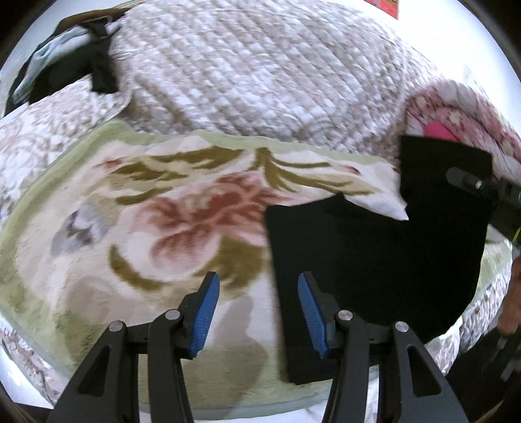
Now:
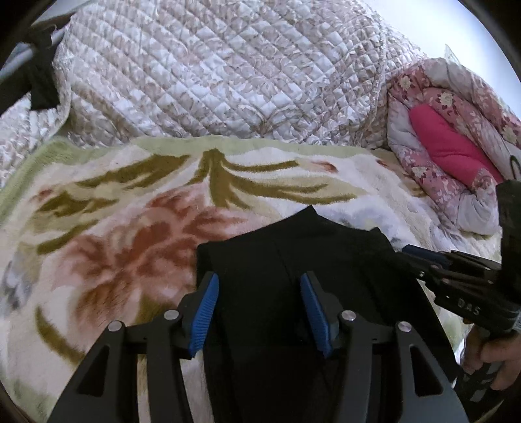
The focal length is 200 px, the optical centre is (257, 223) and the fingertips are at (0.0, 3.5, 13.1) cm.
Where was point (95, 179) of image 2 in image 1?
[167, 156]
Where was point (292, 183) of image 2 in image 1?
[325, 179]
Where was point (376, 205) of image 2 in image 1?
[389, 201]
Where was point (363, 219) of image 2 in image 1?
[379, 209]
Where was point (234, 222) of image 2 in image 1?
[286, 199]
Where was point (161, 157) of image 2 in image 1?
[220, 148]
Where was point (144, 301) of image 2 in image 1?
[224, 241]
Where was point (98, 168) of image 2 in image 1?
[169, 148]
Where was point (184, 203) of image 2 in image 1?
[247, 182]
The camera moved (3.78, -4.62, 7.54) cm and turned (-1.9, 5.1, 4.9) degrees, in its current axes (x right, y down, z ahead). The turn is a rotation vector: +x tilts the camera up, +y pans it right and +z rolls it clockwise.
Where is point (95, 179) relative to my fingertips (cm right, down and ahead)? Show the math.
In image 1: (167, 156)
Lens distortion: too large to triangulate
Depth ≈ 20.3 cm
Right of the camera ≈ -22.3 cm
Down from the camera ≈ -6.1 cm
From the fingertips = (right, down, depth) - fingertips = (-22.3, -6.1, 20.3) - (0.0, 3.5, 13.1) = (-22.3, -9.6, 7.2) cm
Between the fingers? no
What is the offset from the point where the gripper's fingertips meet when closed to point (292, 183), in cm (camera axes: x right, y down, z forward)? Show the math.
In image 1: (325, 179)
Lens distortion: too large to triangulate
Depth ≈ 28.3 cm
Right of the camera ≈ 5.1 cm
Down from the camera ≈ -5.8 cm
From the fingertips = (right, down, depth) - fingertips = (5.1, -5.8, 28.3) - (0.0, 3.5, 13.1) = (5.1, -9.3, 15.2) cm
Between the fingers? no
